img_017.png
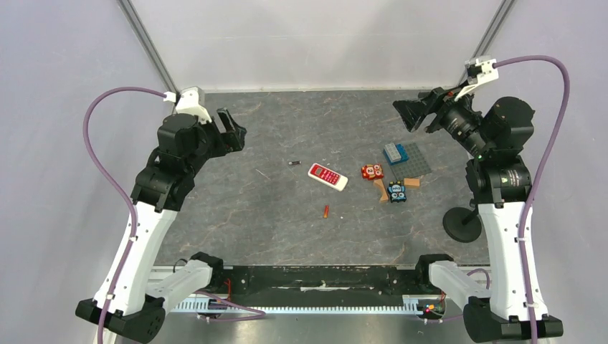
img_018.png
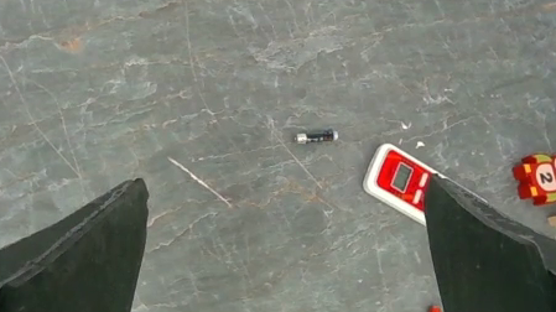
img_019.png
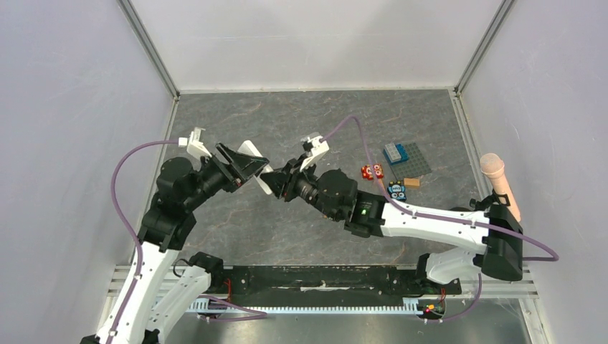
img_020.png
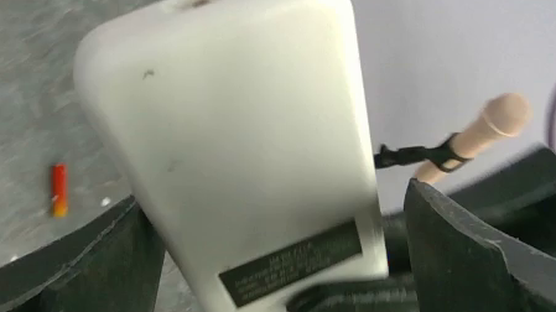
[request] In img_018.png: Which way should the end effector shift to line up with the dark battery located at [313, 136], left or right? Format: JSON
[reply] {"estimate": "right"}
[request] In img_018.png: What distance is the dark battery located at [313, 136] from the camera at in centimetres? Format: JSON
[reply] {"estimate_cm": 51.4}
